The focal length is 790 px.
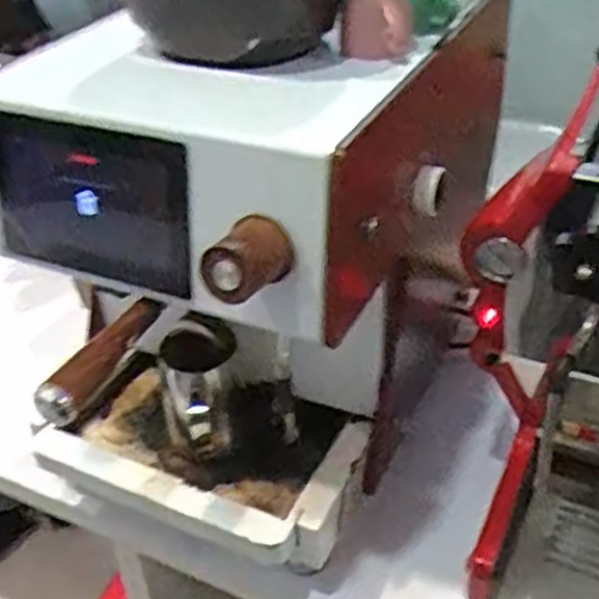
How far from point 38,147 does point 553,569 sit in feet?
1.87

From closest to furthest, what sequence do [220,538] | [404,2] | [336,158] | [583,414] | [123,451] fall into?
[336,158]
[404,2]
[220,538]
[123,451]
[583,414]

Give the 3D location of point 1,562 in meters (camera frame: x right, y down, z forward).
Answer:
(-0.474, 0.417, 1.276)

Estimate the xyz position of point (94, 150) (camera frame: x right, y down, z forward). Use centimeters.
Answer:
(-15.7, -11.5, 60.1)

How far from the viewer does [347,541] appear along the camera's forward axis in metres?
0.76

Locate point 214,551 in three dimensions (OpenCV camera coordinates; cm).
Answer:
(-7.8, 23.0, 73.3)

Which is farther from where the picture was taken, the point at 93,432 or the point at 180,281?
the point at 93,432

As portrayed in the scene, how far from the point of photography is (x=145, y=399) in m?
0.84

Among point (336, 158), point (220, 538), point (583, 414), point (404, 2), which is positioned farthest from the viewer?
point (583, 414)

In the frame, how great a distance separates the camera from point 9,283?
4.188ft

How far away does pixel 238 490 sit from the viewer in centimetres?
73.1

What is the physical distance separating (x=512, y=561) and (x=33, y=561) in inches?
34.11

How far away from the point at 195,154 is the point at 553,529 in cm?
46.5

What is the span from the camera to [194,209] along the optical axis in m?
0.59

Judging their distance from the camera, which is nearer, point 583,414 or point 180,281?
point 180,281

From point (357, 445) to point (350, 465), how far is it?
0.081 ft

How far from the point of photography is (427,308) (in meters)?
0.94

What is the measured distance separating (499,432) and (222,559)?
0.33 m

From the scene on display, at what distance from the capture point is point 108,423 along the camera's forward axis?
2.699 ft

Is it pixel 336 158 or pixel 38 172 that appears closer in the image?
pixel 336 158

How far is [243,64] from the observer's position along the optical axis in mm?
649

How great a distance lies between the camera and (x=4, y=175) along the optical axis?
0.63m

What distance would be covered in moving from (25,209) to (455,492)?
1.622 feet
